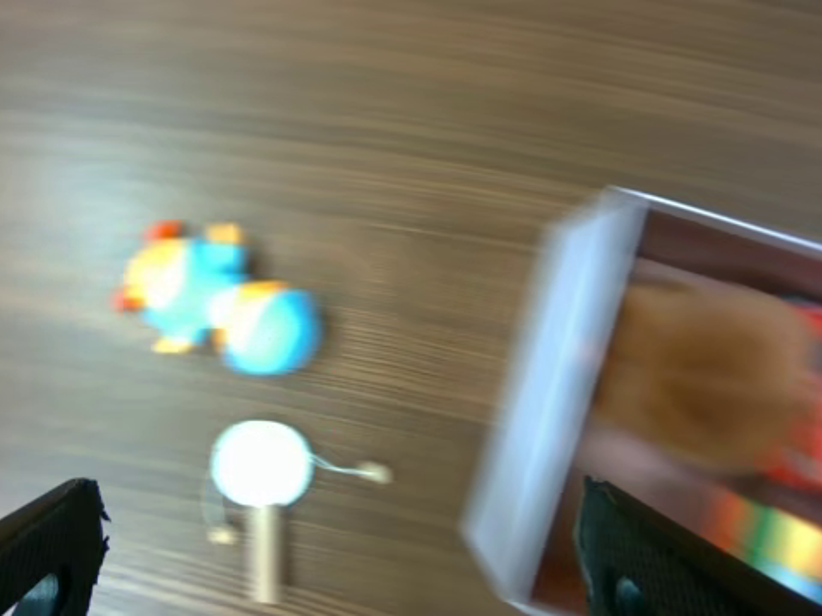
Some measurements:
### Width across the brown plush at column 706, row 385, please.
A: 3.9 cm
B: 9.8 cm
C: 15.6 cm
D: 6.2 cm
B: 9.8 cm

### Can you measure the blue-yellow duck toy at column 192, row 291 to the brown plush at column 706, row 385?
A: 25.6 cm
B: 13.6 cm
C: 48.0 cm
A: 25.6 cm

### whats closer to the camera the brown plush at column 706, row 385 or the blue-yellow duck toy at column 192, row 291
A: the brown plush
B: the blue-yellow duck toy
A: the brown plush

